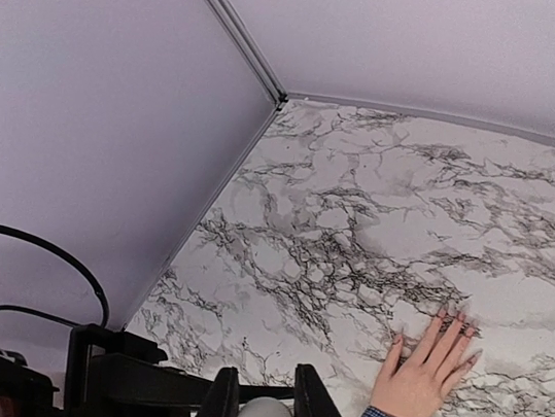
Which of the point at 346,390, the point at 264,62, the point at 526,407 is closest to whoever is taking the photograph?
the point at 526,407

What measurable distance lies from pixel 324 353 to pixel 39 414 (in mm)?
414

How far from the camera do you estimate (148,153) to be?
652 millimetres

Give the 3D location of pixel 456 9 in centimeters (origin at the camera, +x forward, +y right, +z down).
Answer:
(40.9, 26.0, -28.1)

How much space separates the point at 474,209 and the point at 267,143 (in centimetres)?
44.3

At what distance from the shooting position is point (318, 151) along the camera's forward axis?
2.177 feet

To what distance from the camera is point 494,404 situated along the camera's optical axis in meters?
0.32

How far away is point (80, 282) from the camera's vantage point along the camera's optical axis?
1.982 feet

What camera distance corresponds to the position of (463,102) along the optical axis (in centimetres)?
54.3

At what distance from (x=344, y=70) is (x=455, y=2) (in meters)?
0.29

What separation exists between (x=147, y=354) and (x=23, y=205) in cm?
48.7

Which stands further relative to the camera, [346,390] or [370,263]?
[370,263]

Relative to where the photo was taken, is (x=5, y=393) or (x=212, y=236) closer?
(x=5, y=393)

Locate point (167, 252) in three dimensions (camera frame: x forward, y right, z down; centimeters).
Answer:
(71.0, -22.8, 9.3)

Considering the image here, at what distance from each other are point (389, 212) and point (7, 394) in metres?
0.52

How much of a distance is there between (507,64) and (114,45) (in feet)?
2.14

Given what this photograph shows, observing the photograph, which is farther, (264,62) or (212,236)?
(264,62)

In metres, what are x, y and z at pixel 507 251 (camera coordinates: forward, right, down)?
(0.407, 0.309, 0.059)

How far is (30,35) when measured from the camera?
1.392 feet

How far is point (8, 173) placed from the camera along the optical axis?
461 mm

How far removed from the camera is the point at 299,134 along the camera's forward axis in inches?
28.19

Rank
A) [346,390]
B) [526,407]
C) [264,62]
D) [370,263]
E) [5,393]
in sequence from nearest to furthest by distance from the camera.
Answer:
[5,393], [526,407], [346,390], [370,263], [264,62]

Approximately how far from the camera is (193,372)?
0.52 metres
